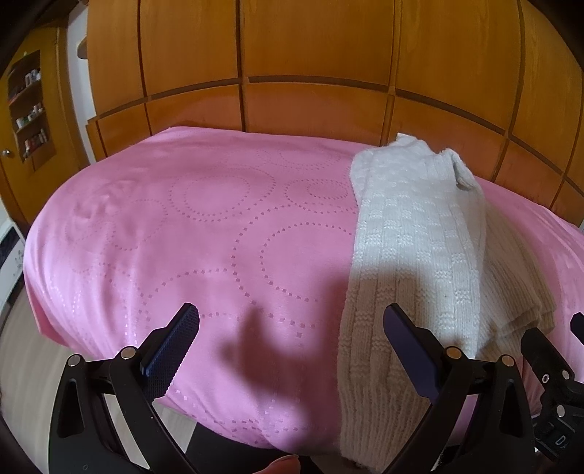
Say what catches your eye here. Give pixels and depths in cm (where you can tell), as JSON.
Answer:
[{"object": "shelf", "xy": [29, 109]}, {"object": "cream knit garment", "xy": [416, 233], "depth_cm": 18.0}, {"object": "pink bedspread", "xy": [183, 226], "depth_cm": 25.2}]

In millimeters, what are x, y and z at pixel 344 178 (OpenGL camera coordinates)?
(83, 105, -338)

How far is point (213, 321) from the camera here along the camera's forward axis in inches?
6.66

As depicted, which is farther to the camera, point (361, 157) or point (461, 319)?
point (361, 157)

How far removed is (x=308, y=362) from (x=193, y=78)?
712 mm

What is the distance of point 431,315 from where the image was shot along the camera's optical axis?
0.405ft

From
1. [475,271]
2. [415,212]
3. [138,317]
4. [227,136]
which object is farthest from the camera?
[227,136]

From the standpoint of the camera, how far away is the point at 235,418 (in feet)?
0.414

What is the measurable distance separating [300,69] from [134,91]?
0.587 m

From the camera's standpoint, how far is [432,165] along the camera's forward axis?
0.868ft

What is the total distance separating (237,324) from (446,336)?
153 millimetres

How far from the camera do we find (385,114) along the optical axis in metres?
0.451

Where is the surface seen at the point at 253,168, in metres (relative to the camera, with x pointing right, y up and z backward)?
(-0.064, 0.128, -0.359)

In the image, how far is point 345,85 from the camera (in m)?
0.426

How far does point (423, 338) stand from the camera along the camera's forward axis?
74 mm

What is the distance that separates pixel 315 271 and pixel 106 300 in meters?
0.222

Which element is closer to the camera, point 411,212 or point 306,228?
point 411,212

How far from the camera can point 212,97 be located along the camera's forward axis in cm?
51.2
